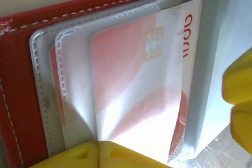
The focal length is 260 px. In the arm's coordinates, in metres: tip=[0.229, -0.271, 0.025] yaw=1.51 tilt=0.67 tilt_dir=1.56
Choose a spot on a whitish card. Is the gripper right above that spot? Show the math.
Whitish card: at (137, 80)
Spot straight below the gripper: (85, 142)
Gap right in the image ~ 0.018 m
Gap up in the image ~ 0.025 m
Image right, in the arm's axes = (cos(yaw), sin(yaw)) = (cos(1.51), sin(1.51)) = (0.061, 0.998)
Image up, in the arm's axes = (-sin(yaw), cos(yaw)) = (-0.998, 0.061)
Move = gap right * image right + gap up * image up = 0.018 * (0.061, 0.998) + 0.025 * (-0.998, 0.061) = (-0.024, 0.019) m
Goal = tip + move = (0.229, -0.271) + (-0.024, 0.019) = (0.205, -0.252) m
Distance to move = sqrt((-0.024)**2 + 0.019**2) = 0.031 m
Lined up (within 0.02 m)? 0.031 >= 0.02, so no
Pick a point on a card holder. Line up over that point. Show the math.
Card holder: at (6, 92)
Spot straight below the gripper: (85, 142)
Gap right in the image ~ -0.027 m
Gap up in the image ~ 0.035 m
Image right, in the arm's axes = (cos(yaw), sin(yaw)) = (cos(1.51), sin(1.51)) = (0.061, 0.998)
Image up, in the arm's axes = (-sin(yaw), cos(yaw)) = (-0.998, 0.061)
Move = gap right * image right + gap up * image up = -0.027 * (0.061, 0.998) + 0.035 * (-0.998, 0.061) = (-0.037, -0.025) m
Goal = tip + move = (0.229, -0.271) + (-0.037, -0.025) = (0.192, -0.296) m
Distance to move = sqrt((-0.037)**2 + (-0.025)**2) = 0.045 m
Lined up before moving (within 0.02 m)? 0.045 >= 0.02, so no
